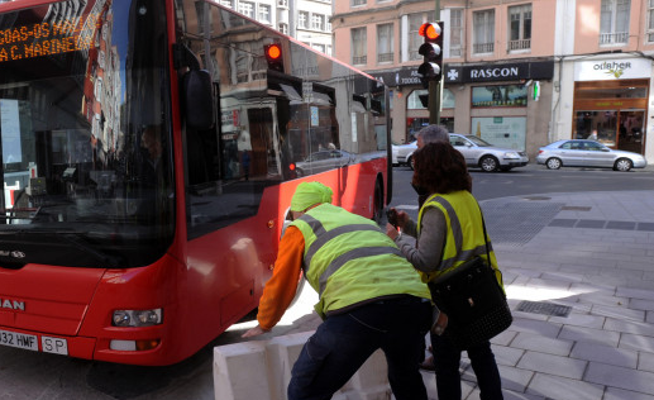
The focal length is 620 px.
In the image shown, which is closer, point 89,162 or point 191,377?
point 89,162

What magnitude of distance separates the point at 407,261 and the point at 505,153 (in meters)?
23.1

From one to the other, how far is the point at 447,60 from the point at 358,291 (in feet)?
110

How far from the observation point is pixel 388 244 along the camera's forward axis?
9.97ft

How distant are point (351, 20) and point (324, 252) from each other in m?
37.2

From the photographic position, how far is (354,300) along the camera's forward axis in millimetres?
2770

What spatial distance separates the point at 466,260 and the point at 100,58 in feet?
8.66

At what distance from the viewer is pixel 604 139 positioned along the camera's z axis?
31314mm

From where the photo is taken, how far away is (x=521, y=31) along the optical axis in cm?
3323

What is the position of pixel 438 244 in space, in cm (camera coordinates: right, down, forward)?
(57, 24, 326)

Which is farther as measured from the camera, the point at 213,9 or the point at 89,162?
the point at 213,9

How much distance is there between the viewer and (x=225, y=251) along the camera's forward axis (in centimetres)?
483

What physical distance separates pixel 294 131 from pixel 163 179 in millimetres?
2773

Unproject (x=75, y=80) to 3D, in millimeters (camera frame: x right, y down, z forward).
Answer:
(-1697, -806, 4093)

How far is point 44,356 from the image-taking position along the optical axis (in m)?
5.14

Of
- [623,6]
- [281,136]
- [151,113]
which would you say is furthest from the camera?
[623,6]

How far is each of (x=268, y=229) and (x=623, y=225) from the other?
824 centimetres

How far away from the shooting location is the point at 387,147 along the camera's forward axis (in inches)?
508

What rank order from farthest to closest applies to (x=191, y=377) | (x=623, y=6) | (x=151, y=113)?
(x=623, y=6) → (x=191, y=377) → (x=151, y=113)

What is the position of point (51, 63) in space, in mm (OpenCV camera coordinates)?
(-1892, -933, 4157)

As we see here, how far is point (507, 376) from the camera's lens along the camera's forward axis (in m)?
4.56

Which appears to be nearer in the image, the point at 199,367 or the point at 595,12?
the point at 199,367

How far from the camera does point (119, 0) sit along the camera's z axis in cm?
400
